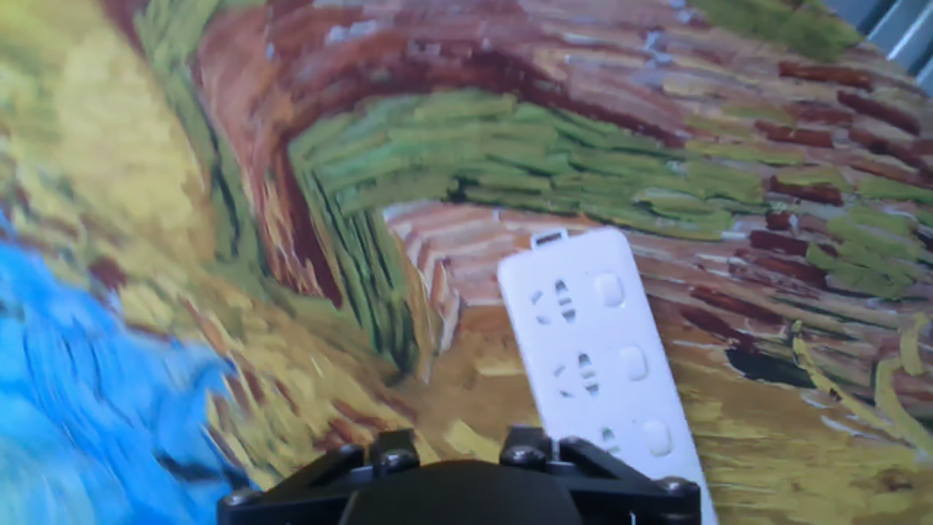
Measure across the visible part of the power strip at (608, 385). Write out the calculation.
True size ≈ 7.4 cm
Edges: (537, 408), (668, 366)
Size in pixels = √((668 - 537)² + (408 - 366)²) = 138 px
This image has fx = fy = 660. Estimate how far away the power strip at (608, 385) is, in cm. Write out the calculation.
Depth = focal length × true size / size in pixels = 660 × 7.4 / 138 = 35.4 cm
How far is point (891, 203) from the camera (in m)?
0.394
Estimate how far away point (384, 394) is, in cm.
37.5
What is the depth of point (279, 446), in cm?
37.2
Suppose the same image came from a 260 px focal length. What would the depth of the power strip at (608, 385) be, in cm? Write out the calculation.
Depth = focal length × true size / size in pixels = 260 × 7.4 / 138 = 13.9 cm
